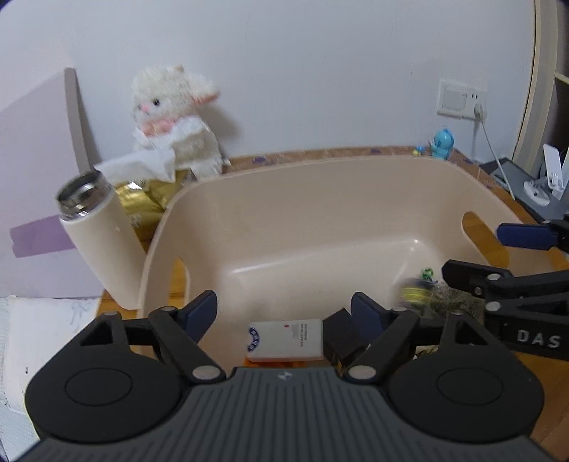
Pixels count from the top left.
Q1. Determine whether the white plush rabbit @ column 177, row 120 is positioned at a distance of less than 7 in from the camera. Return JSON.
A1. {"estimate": false}

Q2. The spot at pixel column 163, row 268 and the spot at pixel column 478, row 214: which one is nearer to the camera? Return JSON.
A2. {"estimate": "spot at pixel column 163, row 268"}

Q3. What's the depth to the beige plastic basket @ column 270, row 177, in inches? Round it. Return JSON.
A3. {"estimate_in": 10}

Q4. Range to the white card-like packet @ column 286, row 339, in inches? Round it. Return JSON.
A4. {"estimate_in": 8}

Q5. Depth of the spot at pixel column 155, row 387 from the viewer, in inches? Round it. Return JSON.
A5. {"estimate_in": 2}

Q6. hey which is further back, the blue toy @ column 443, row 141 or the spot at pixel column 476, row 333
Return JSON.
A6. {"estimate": "blue toy @ column 443, row 141"}

